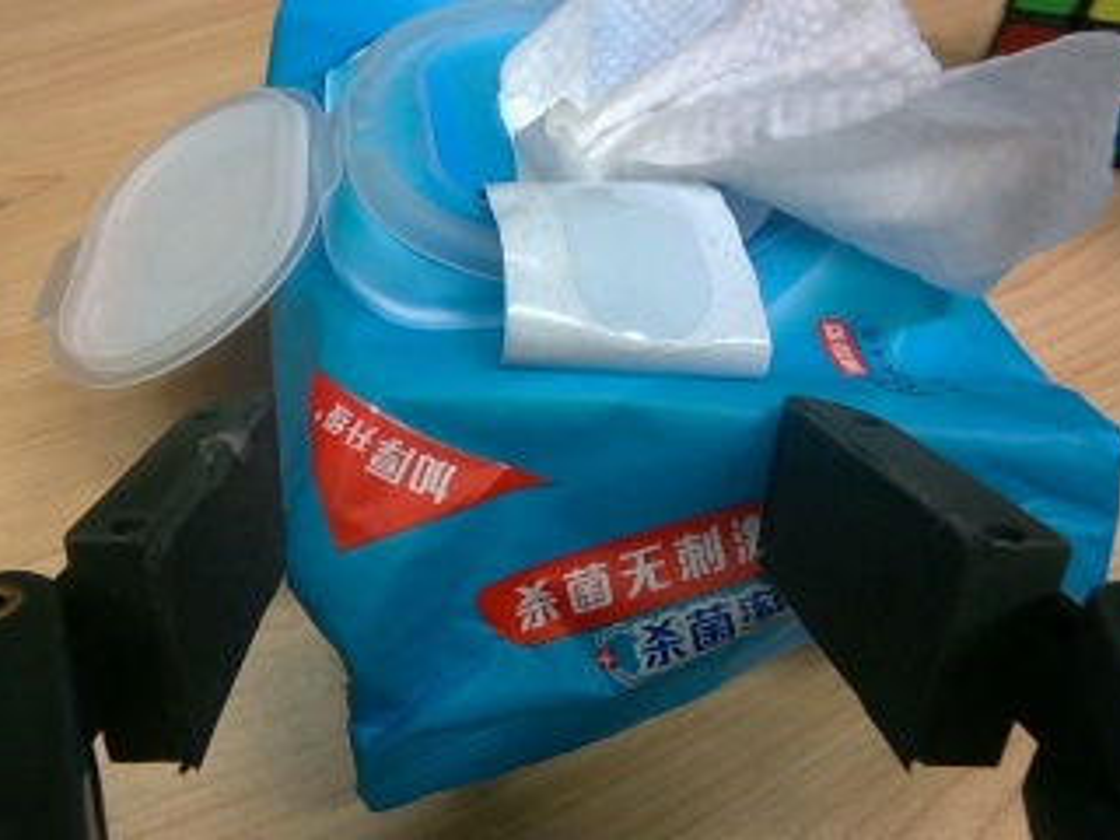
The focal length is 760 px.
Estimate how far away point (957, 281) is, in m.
0.12
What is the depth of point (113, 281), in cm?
15.7
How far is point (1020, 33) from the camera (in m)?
0.24
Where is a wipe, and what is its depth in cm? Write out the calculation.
Position in the image: (785, 99)
Edge pixels: (501, 80), (1110, 175)
Span in the image = sqrt((1110 - 501)^2 + (175 - 80)^2) = 616 px
Physical span: about 10.1 cm
Distance from the camera = focal length * physical span / span in the image = 760 * 10.1 / 616 = 12.5 cm
